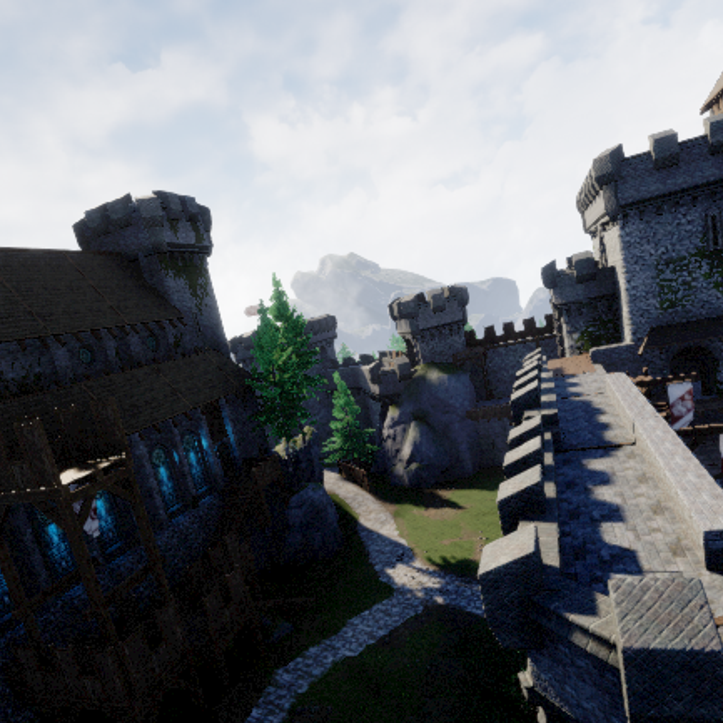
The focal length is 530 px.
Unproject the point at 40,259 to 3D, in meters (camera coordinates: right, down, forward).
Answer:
(-19.48, -5.99, 32.11)

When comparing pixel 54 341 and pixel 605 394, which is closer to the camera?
pixel 54 341

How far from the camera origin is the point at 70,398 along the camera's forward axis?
87.4ft

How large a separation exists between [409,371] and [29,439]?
41789 millimetres

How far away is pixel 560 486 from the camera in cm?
1891

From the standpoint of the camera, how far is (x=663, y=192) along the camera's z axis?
37755mm

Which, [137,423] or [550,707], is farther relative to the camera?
[137,423]

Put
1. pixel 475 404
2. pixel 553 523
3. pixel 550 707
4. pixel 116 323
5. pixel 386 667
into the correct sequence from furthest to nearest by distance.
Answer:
pixel 475 404
pixel 116 323
pixel 386 667
pixel 553 523
pixel 550 707

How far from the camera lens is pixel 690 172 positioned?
37.3 meters

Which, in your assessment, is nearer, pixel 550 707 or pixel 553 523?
pixel 550 707

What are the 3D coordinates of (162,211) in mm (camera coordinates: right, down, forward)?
(-14492, -10574, 39375)

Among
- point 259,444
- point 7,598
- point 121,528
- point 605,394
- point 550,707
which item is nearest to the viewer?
point 550,707

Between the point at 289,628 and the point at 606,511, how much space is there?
1883 centimetres

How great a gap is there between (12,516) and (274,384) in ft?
66.0

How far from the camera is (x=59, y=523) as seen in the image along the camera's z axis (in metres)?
16.2

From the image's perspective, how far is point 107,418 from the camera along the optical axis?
18.8 m

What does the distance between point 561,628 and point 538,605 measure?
657 millimetres

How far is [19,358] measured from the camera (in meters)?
26.4

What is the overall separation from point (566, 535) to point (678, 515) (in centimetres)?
289

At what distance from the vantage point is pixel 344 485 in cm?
5059

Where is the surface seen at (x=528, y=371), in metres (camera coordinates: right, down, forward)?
(8.89, 0.75, 29.70)

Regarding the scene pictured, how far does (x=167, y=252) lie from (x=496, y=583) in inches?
1389

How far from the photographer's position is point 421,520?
141ft
